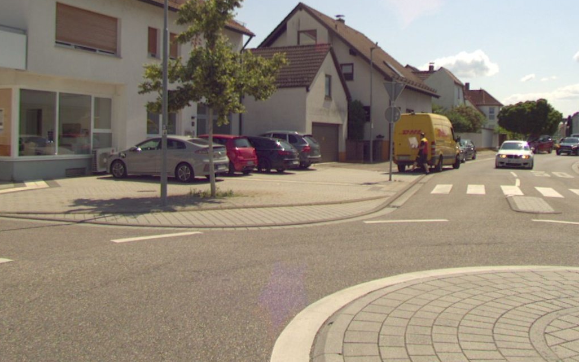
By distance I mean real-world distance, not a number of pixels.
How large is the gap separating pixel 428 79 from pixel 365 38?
1121 cm

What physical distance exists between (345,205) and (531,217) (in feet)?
13.1

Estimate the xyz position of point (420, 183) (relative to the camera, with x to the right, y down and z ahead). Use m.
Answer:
(4.63, 0.06, 20.11)

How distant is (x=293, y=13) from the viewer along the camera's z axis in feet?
121

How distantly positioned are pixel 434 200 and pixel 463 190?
2.88 meters

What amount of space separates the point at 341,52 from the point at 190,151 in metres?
20.8

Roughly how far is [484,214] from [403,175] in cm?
1245

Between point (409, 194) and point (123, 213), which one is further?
point (409, 194)

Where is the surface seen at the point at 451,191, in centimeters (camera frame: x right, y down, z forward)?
(478, 29, 1677)

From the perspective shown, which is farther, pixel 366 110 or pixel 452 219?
pixel 366 110

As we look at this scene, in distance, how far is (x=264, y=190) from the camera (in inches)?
633

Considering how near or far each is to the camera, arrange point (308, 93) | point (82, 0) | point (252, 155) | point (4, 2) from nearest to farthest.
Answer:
point (4, 2) → point (82, 0) → point (252, 155) → point (308, 93)

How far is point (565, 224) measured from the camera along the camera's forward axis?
32.8 feet

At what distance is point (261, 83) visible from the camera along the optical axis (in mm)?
14562

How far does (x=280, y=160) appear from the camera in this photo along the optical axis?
22073 mm

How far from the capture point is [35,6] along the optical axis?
17389 mm

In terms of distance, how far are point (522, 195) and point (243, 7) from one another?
343 inches

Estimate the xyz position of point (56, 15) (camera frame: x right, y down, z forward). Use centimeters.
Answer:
(-785, -539, 1837)

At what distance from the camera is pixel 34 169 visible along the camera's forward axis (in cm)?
1859

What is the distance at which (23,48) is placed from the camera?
56.4ft

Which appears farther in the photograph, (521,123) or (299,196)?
(521,123)

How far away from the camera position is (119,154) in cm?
1898

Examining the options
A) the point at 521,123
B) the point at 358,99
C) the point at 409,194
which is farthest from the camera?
the point at 521,123
